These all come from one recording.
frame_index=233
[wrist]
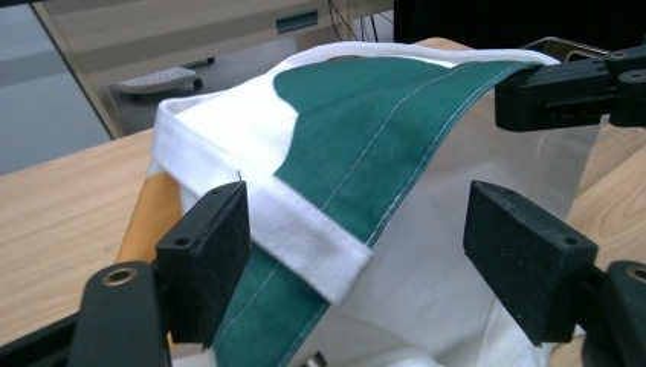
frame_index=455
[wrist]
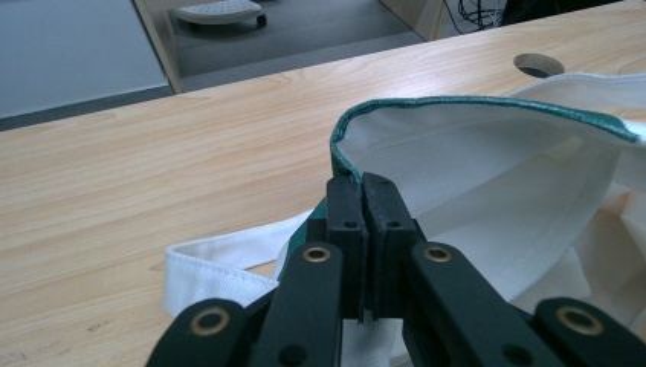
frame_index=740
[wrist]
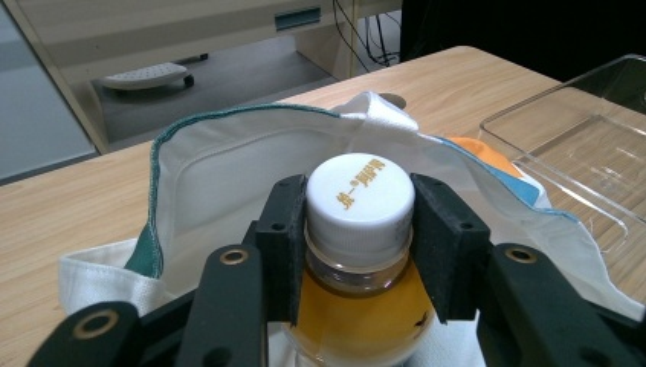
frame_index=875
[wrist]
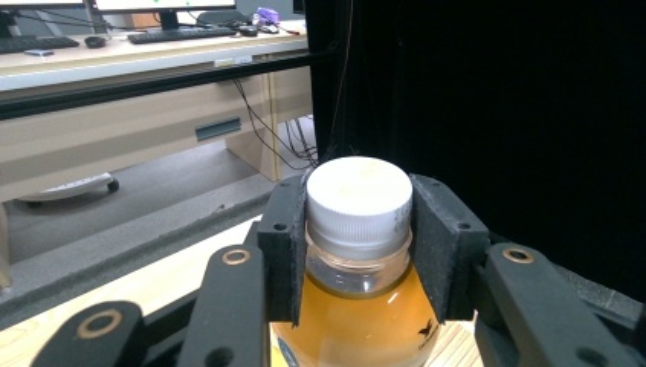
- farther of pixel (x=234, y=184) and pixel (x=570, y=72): pixel (x=234, y=184)
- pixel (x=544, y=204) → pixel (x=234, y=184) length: 1.432m
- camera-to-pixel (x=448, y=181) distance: 1.455m
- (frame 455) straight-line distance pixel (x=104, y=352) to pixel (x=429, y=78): 0.337m
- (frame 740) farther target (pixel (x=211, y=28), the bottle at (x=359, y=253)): pixel (x=211, y=28)
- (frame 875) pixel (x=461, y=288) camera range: 0.072m
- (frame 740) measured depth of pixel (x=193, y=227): 0.169m
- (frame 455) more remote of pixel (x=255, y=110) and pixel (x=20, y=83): pixel (x=20, y=83)
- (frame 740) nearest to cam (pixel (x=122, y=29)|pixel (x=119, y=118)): pixel (x=122, y=29)
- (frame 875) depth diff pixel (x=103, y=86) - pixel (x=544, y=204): -0.270m
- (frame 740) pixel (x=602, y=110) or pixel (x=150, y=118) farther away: pixel (x=150, y=118)
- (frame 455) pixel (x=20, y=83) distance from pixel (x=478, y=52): 1.401m
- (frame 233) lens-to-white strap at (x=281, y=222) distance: 0.127m
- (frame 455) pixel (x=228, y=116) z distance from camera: 0.299m
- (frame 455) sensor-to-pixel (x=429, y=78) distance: 0.334m
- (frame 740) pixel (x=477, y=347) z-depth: 0.166m
